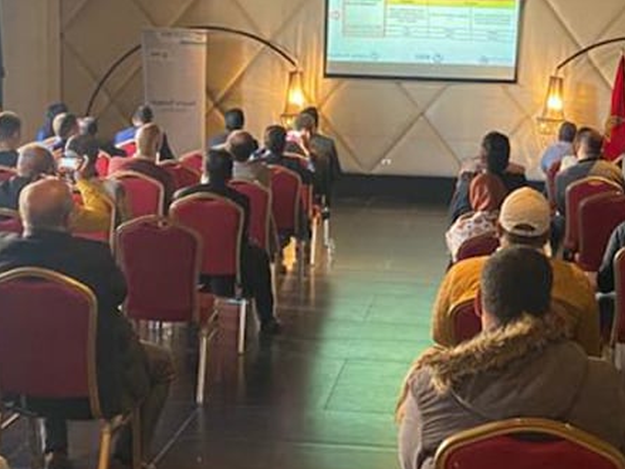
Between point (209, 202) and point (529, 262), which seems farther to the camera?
point (209, 202)

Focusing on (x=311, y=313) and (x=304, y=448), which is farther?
(x=311, y=313)

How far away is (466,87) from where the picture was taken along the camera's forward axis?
55.5ft

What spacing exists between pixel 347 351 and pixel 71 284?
3.40 m

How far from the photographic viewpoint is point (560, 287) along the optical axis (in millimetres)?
4525

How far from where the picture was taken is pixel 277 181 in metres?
9.79

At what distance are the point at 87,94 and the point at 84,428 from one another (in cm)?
1210

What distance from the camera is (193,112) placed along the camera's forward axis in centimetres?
1658

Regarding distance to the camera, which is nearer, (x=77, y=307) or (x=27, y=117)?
(x=77, y=307)

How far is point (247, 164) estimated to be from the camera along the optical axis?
30.2ft

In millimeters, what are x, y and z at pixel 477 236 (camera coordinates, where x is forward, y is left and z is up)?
(6080, -783, -11)

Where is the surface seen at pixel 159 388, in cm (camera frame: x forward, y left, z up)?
(522, 62, -62)

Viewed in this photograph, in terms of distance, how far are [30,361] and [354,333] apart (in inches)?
149

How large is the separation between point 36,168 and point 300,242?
3.56 m

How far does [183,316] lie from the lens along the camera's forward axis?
21.0ft

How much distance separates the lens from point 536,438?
2.83 metres

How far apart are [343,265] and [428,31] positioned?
6693 mm

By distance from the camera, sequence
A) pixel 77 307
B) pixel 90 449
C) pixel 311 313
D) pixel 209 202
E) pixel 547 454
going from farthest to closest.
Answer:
pixel 311 313 → pixel 209 202 → pixel 90 449 → pixel 77 307 → pixel 547 454

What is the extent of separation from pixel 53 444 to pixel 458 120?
12324 mm

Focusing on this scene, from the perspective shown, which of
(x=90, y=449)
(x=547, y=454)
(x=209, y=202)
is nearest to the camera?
(x=547, y=454)

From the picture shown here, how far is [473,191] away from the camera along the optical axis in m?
8.56

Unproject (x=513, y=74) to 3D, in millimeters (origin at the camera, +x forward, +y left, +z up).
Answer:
(16781, -2610, 2066)

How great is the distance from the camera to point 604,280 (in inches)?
251
